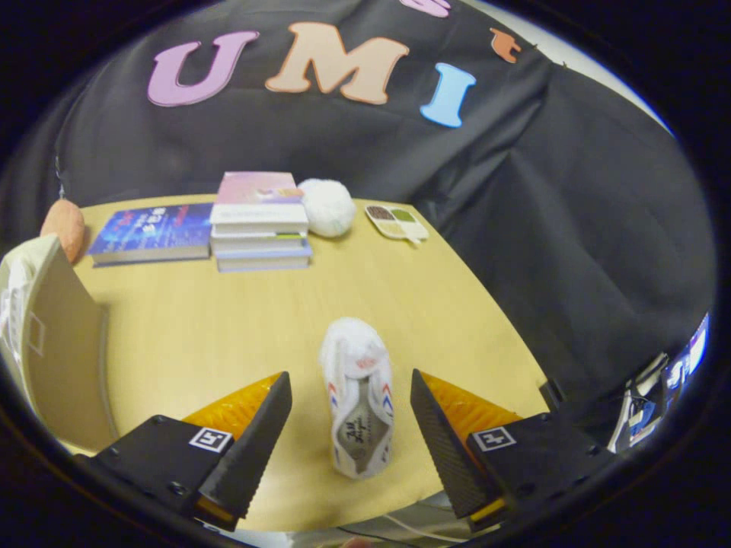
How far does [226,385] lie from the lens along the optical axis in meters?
0.23

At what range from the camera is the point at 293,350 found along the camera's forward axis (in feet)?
0.99

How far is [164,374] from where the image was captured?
0.669ft

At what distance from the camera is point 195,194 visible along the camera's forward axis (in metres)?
0.59

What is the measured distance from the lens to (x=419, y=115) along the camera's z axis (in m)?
0.64

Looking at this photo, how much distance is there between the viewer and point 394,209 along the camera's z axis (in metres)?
0.73

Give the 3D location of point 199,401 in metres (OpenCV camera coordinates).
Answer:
(-0.188, 0.164, 0.199)

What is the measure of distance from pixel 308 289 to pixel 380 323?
0.13m

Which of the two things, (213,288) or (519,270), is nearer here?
(213,288)

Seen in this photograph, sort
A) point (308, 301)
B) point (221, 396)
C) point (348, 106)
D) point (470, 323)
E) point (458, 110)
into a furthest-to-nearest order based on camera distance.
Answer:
point (458, 110) > point (348, 106) > point (470, 323) > point (308, 301) > point (221, 396)

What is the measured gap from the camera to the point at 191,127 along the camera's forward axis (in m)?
0.43

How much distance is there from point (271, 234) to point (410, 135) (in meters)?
0.62

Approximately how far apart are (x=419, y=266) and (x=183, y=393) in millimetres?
527

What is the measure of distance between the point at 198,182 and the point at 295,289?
0.54 metres

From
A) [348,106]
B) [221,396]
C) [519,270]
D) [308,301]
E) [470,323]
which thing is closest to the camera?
[221,396]

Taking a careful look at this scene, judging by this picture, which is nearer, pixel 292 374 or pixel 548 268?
pixel 292 374

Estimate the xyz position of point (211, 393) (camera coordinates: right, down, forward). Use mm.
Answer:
(-177, 155, 215)

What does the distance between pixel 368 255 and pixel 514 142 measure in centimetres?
85.6

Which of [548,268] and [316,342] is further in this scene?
[548,268]

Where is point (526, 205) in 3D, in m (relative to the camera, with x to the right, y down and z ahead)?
(0.617, -0.308, 0.781)

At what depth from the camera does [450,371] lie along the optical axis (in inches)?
13.35

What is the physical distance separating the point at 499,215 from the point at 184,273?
104.7cm

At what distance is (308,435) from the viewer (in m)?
0.21
